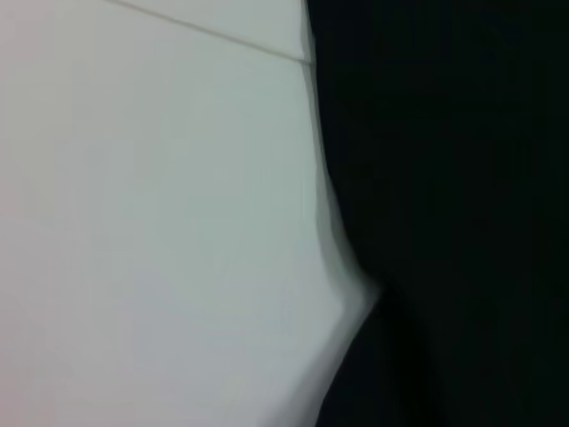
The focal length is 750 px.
Query: Checking: how far is the spot at pixel (169, 139) from my camera right now? Roughly is fine.
Result: ~30 cm.
Query: Ranking the spot at pixel (522, 212) and the spot at pixel (52, 118) by distance from the camera, which comes out farther?
Result: The spot at pixel (522, 212).
Query: What's the distance to the spot at pixel (326, 215) from the camera position? Roughly is fine.
Result: ~31 cm.
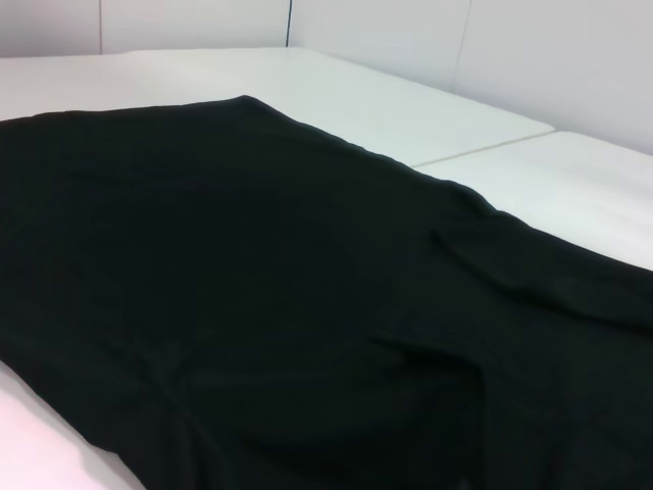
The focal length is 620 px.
Query: Checking: how far is the spot at pixel (592, 110) from my camera right now? Roughly is fine.
Result: ~93 cm.
Query: Ranking the spot at pixel (469, 119) and the spot at pixel (384, 339) by distance from the camera, which comes out farther?
Result: The spot at pixel (469, 119).
Query: What's the distance to the spot at pixel (420, 63) from the camera position? Roughly is fine.
Result: ~110 cm.
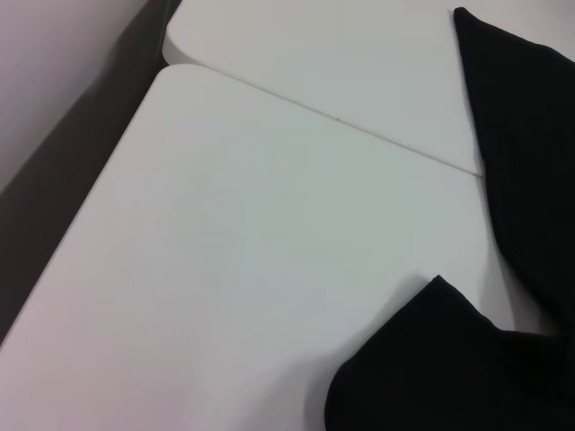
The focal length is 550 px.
Query: Checking: how far is the spot at pixel (389, 76) from my camera right now? Roughly is fine.
Result: ~44 cm.
Query: Ranking the spot at pixel (423, 39) and the spot at pixel (74, 289) by distance from the camera, which comes out farther?
Result: The spot at pixel (423, 39).
Query: What's the distance to the spot at pixel (226, 49) from the camera position? Roughly is fine.
Result: ~38 cm.
